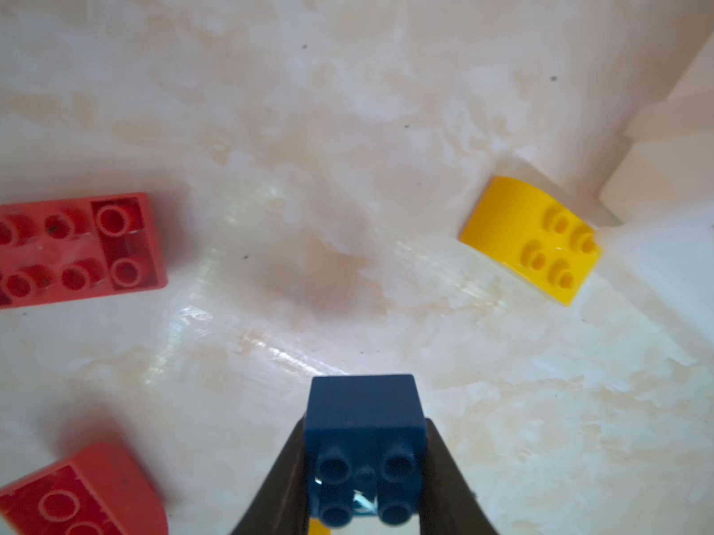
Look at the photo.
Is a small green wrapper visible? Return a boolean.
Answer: False
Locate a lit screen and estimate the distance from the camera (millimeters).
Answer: Not found
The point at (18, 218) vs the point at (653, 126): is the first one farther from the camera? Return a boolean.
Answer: False
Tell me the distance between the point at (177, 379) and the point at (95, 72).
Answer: 116 millimetres
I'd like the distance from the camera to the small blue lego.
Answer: 78 millimetres
